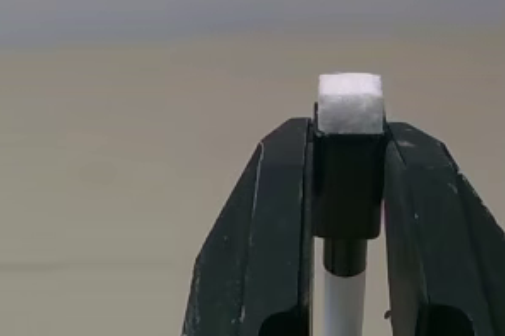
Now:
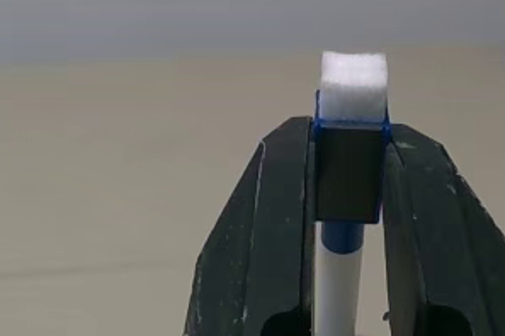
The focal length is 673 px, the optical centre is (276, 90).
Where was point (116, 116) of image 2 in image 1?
[182, 99]
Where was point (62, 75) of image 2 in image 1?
[130, 55]
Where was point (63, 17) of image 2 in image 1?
out of view
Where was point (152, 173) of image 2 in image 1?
[216, 162]
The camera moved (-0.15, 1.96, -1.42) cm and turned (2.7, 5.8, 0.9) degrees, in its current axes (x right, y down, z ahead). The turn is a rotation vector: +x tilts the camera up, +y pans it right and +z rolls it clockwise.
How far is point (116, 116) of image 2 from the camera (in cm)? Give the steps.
In image 1: (182, 99)
Lens distortion: small
Without the rotation = (182, 99) rotated by (-2.7, -5.8, -0.9) degrees = (111, 133)
Parallax in y = 133 - 116 = 17 px
Pixels from centre = 133 - 90 = 43 px
Depth = (focal length × move down - pixels from centre × move ahead) / parallax = (673 × 1.96 - 43 × (-1.42)) / 17 = (1319.08 - (-61.06)) / 17 = 1380.14 / 17 = 81.2 cm
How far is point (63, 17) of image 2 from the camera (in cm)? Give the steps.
In image 1: out of view, so can't triangulate
Depth by eye ≈ 138.9 cm
